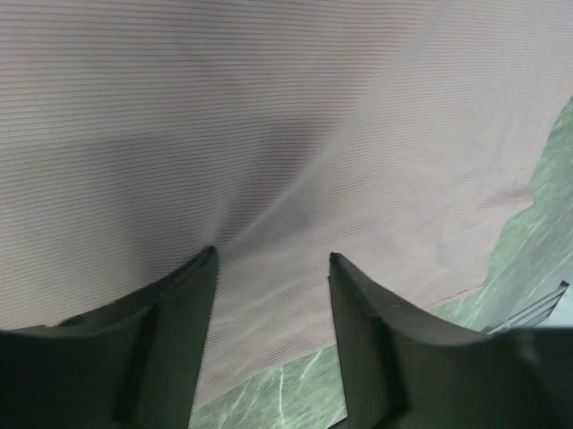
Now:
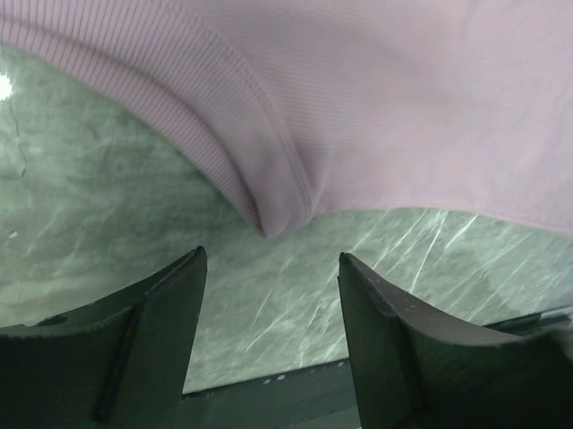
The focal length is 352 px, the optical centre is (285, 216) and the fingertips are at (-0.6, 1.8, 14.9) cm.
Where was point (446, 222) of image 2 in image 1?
[287, 368]
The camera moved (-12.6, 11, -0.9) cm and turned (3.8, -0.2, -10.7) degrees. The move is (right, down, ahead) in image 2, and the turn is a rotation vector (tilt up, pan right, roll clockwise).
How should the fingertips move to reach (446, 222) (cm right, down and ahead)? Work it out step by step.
Same point in image 1: (287, 368)
Lens distortion: small
Corrected for the turn = (287, 368) rotated by (-3.8, 0.2, 10.7) degrees = (257, 394)
Disparity in x = 257 − 446 = -189 px
Pixels from centre = 257 − 285 = -28 px
Depth = (focal length × move right − pixels from centre × move ahead) ÷ disparity = (352 × (-12.6) − (-28) × (-0.9)) ÷ (-189) = (-4435.2 − 25.2) ÷ (-189) = -4460.4 ÷ (-189) = 23.6 cm
Right of the camera = (x − centre x) × depth ÷ focal length = (446 − 285) × 23.6 ÷ 352 = 10.8 cm
Down from the camera = (y − centre y) × depth ÷ focal length = (222 − 216) × 23.6 ÷ 352 = 0.4 cm
From the fingertips = (right, down, depth) − fingertips = (10.8, 0.4, 23.6) − (-0.6, 1.8, 14.9) = (11.4, -1.4, 8.7) cm
Between the fingers? no
